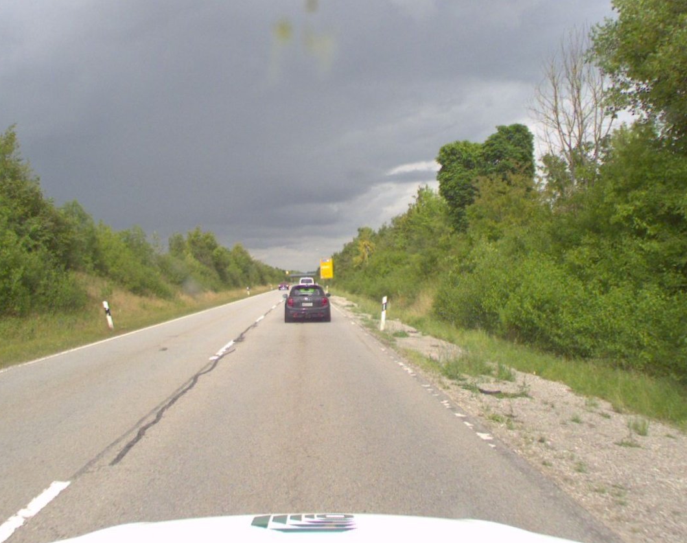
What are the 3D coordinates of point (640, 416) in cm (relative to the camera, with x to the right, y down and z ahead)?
(342, 167, 763)

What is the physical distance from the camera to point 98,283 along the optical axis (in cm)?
3382

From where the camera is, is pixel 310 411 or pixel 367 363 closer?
pixel 310 411

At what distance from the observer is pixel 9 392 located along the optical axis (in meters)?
8.65

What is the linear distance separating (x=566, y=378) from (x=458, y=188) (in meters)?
30.3

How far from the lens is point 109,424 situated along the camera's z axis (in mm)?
6658

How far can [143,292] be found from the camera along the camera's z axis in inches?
1539

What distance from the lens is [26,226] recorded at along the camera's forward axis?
80.6ft

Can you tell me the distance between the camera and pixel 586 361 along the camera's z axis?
11810 millimetres

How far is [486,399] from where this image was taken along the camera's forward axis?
8.18m

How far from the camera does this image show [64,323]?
75.2ft

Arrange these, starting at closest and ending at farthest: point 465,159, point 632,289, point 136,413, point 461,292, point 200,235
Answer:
point 136,413 → point 632,289 → point 461,292 → point 465,159 → point 200,235

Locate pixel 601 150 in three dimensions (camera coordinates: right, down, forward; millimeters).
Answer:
(7896, -3697, 20329)

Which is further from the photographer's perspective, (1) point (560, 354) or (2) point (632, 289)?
(1) point (560, 354)

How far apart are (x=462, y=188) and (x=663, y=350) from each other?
31.3 m

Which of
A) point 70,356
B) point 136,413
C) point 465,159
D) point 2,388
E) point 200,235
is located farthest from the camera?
point 200,235

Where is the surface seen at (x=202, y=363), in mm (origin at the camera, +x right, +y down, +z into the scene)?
(-2739, 1730, 11799)

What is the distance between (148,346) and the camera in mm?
15114

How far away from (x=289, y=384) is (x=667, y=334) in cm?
605

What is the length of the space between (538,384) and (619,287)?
3028 mm

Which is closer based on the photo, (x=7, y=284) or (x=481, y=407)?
(x=481, y=407)

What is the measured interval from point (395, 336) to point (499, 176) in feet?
36.5

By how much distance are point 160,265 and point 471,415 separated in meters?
49.6
